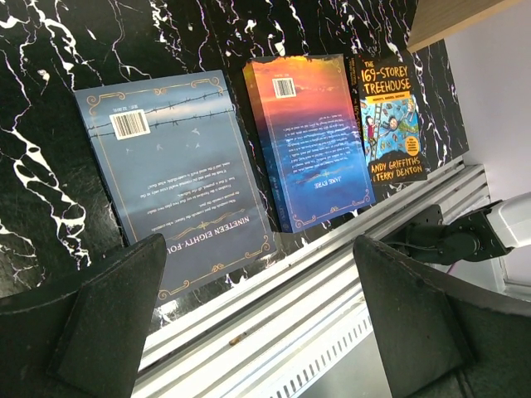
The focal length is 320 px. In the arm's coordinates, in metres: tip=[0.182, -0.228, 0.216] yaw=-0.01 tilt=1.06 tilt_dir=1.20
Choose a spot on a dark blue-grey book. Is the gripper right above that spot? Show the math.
Dark blue-grey book: pixel (164, 134)
Where the gripper would land: (151, 235)
Gap right in the picture ≈ 0.003 m
Gap up in the picture ≈ 0.098 m
Picture right, in the arm's axes = (cos(yaw), sin(yaw)) = (cos(-0.01), sin(-0.01)) = (1.000, -0.010)
Picture up, in the arm's axes = (-sin(yaw), cos(yaw)) = (0.010, 1.000)
Move = gap right × picture right + gap up × picture up = 0.003 × (1.000, -0.010) + 0.098 × (0.010, 1.000) = (0.004, 0.098) m
Target = tip + move = (0.182, -0.228) + (0.004, 0.098) = (0.186, -0.130) m
Length of the move = √(0.004² + 0.098²) = 0.098 m
Lined up (within 0.02 m)? 0.098 ≥ 0.02, so no
